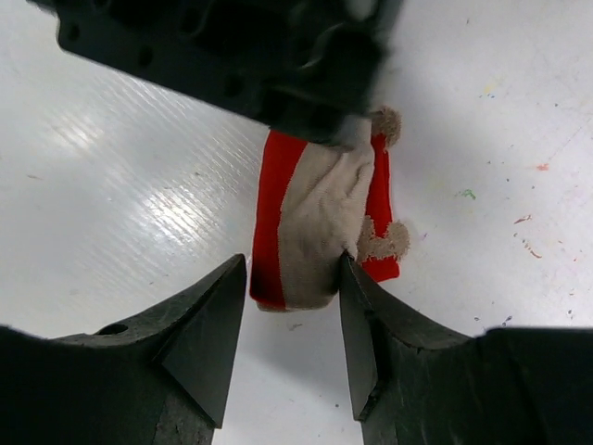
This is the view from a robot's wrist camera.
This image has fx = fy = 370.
The spot at (22, 379) and the spot at (122, 252) differ in depth, and the closer of them is the spot at (22, 379).
The camera sees the spot at (158, 229) at a depth of 17.5 centimeters.
In this image, the depth of the spot at (202, 273) is roughly 17.7 centimeters.
